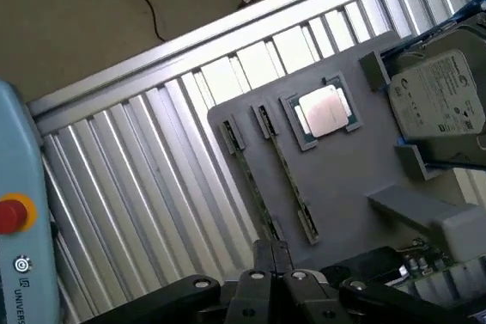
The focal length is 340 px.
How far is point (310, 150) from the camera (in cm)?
33.9
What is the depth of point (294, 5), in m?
0.341
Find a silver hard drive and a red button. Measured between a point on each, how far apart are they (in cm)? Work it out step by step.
Silver hard drive: at (444, 102), depth ~ 24.9 cm
Red button: at (7, 227), depth ~ 28.9 cm
Gap across the image ~ 36.8 cm
Depth gap = 28.9 - 24.9 = 4.0 cm
Total distance = sqrt(gap across the image**2 + depth gap**2) = sqrt(36.8**2 + 4.0**2) = 37.0 cm
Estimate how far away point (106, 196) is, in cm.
35.0
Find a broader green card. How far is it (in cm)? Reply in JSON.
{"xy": [418, 264], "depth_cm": 27.8}
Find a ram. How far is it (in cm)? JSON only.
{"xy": [253, 187], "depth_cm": 33.5}
